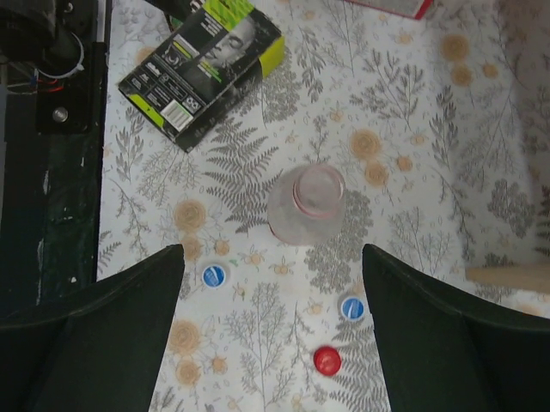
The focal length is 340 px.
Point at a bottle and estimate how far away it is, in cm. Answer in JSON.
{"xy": [306, 203], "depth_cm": 20.4}
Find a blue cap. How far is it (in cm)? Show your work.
Position in the image: (352, 308)
Opposite edges: (340, 309), (363, 309)
Apparent span = 363 - 340 = 23 px
Real span ≈ 2.7 cm
Distance from the camera = focal length · real span / apparent span = 340 · 2.7 / 23 = 39.9 cm
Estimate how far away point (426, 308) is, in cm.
8.6
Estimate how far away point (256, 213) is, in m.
0.421
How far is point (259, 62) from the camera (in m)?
0.394
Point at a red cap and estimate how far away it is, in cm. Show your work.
Position in the image: (327, 360)
Opposite edges: (327, 346), (327, 375)
Apparent span = 375 - 346 = 29 px
Real span ≈ 3.3 cm
Distance from the camera = focal length · real span / apparent span = 340 · 3.3 / 29 = 38.7 cm
